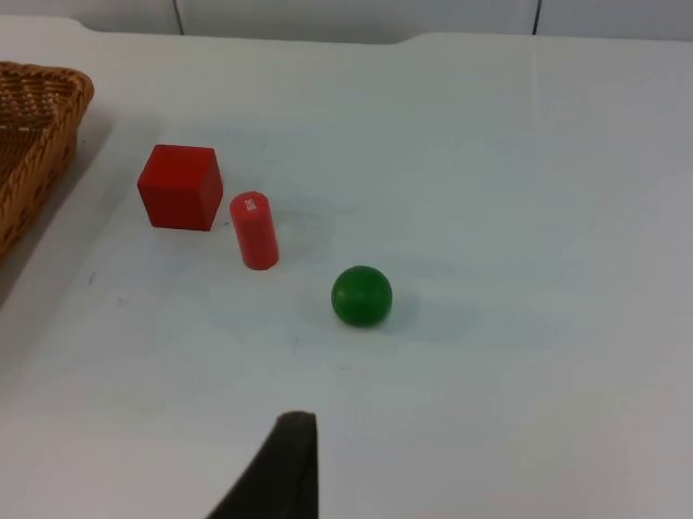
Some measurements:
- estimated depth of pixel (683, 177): 55 cm
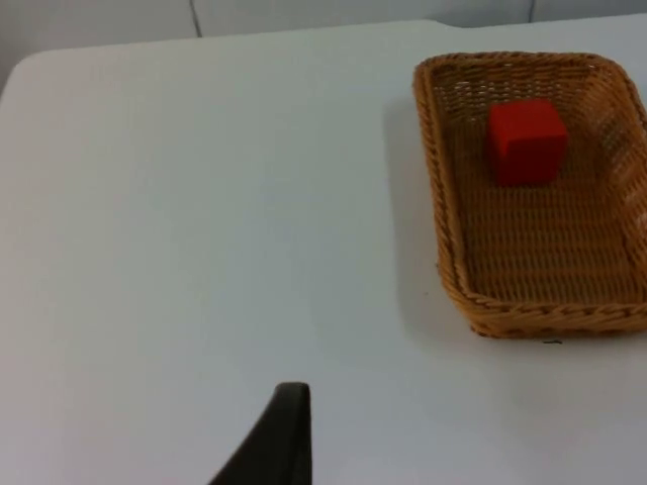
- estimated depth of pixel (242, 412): 42 cm
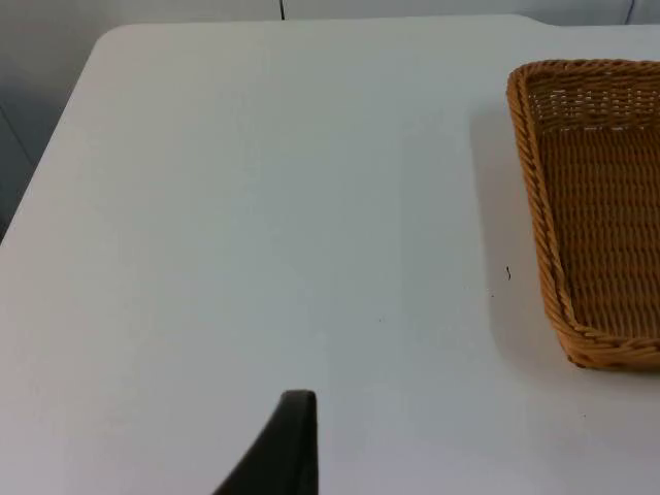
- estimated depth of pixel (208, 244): 52 cm
